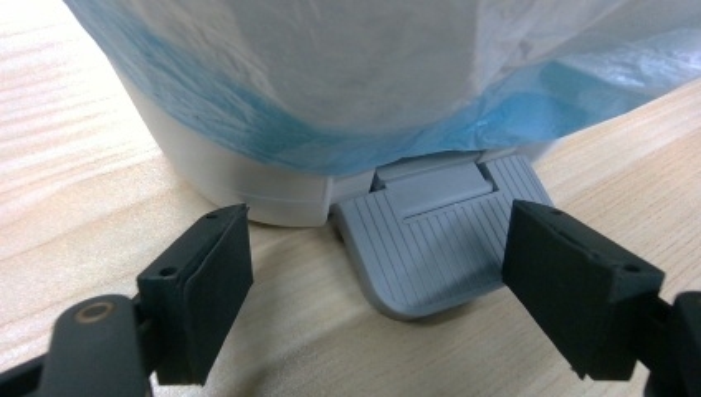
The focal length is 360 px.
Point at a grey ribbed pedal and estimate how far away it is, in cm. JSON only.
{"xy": [424, 229], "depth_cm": 11.0}
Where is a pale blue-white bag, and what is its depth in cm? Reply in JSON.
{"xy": [334, 86], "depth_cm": 6.0}
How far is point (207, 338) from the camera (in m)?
0.067
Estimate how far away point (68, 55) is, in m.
0.155
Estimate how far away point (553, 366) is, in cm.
10.5
